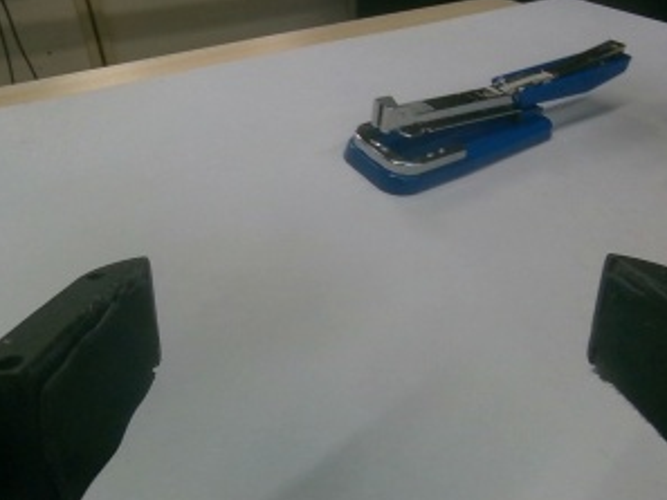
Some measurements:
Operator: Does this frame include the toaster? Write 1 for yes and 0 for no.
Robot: 0
Operator: Figure out whether the surface at column 250, row 93 or the surface at column 528, row 330 is nearer the camera.
Robot: The surface at column 528, row 330.
Operator: what depth is the surface at column 436, row 14 at
Robot: 0.587 meters.
Operator: Say the depth of the blue stapler @ column 474, row 117.
Robot: 0.283 meters.
